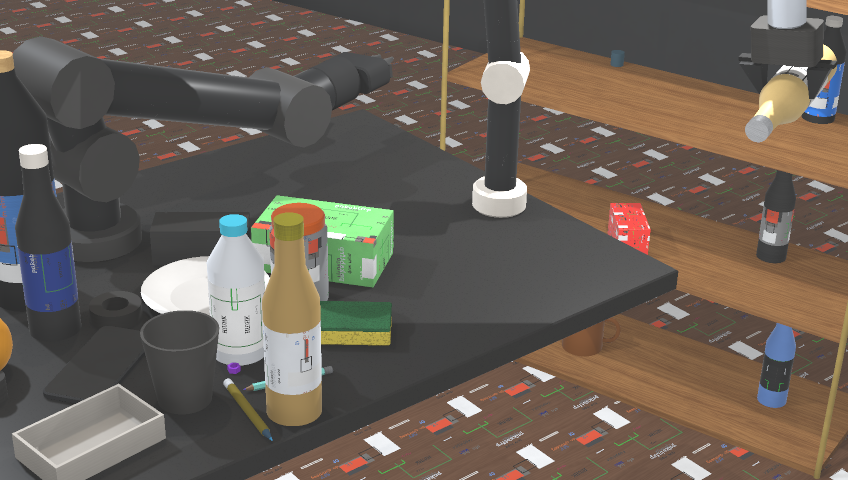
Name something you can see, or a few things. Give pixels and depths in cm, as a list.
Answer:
- pen (247, 408): 142.5 cm
- tray (89, 436): 138.6 cm

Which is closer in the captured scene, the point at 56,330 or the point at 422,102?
the point at 56,330

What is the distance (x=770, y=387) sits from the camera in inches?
108.60

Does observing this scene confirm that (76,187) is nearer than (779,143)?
Yes

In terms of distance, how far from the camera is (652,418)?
2759mm

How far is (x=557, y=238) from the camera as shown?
1809mm

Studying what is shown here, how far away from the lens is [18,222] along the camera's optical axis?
149.7cm

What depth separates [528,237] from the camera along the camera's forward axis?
181.0 centimetres

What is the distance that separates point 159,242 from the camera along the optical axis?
5.589 feet

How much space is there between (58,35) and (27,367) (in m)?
3.512

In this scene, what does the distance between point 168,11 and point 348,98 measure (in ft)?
10.726

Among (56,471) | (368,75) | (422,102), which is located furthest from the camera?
(422,102)

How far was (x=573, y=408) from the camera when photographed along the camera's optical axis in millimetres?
2785

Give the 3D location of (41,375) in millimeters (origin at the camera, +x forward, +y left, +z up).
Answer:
(1490, 428, -151)

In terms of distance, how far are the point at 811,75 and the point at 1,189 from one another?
39.43 inches

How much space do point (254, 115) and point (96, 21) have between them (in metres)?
3.315

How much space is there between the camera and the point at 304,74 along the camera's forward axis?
6.325ft

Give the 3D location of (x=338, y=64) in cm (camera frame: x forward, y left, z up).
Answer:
(196.2, 12.6, 25.8)
